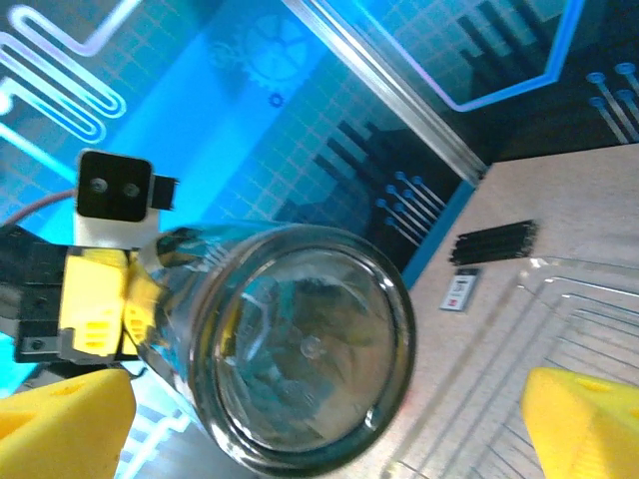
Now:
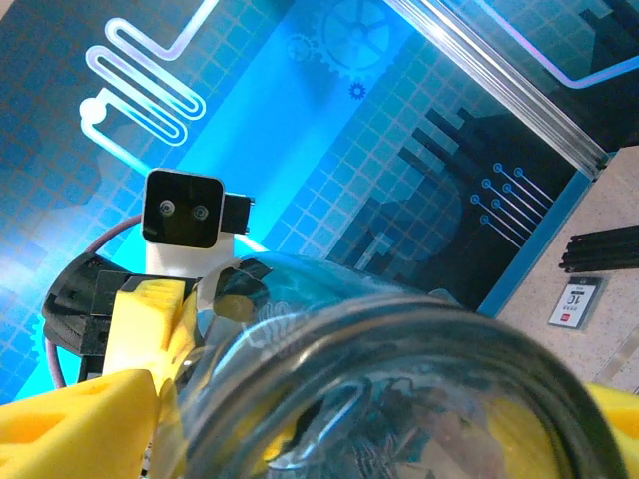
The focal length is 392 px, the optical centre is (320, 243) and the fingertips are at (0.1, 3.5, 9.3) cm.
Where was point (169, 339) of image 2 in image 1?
[127, 289]
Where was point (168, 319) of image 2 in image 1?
[124, 274]
